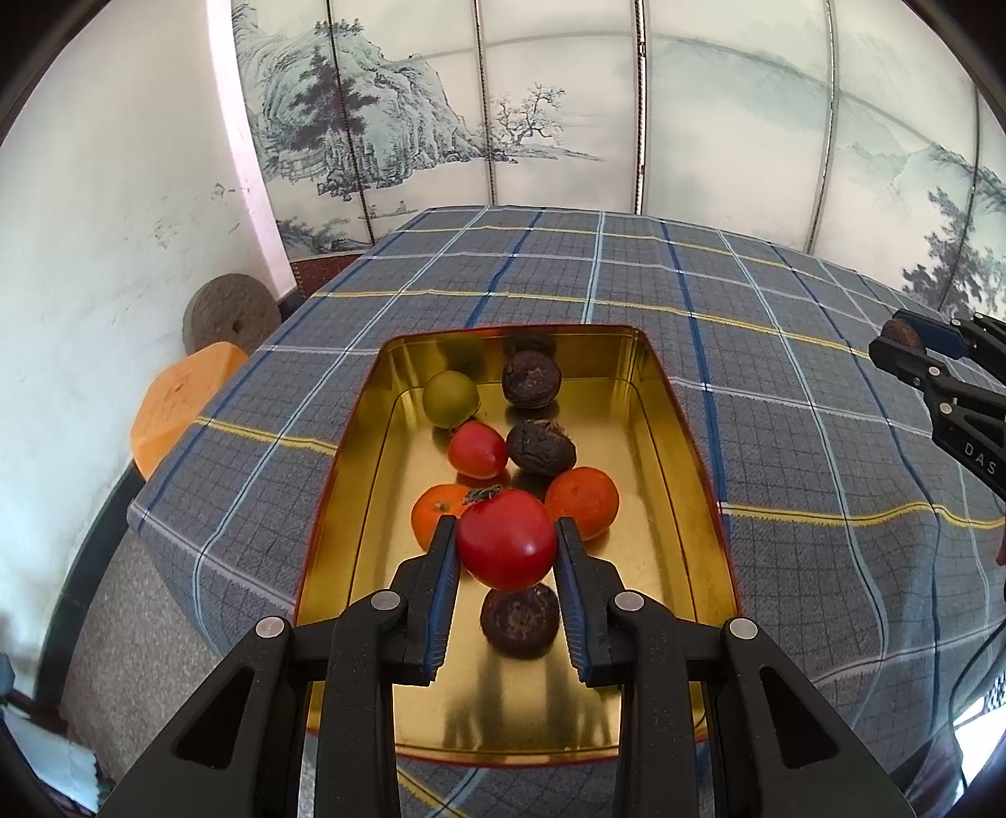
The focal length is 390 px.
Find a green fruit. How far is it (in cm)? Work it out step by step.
Location: (448, 393)
Endpoints: (426, 414), (473, 381)
Span in pixels = √((473 - 426)² + (414 - 381)²) = 57 px
Actual span ≈ 3.6 cm
Distance = focal length · actual span / span in pixels = 390 · 3.6 / 57 = 24.6 cm
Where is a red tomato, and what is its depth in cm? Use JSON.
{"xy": [504, 532], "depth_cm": 9.8}
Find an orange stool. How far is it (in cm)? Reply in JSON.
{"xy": [180, 393], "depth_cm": 60.4}
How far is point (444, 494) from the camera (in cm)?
18.5
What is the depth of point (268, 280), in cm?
146.9
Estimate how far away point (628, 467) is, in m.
0.229
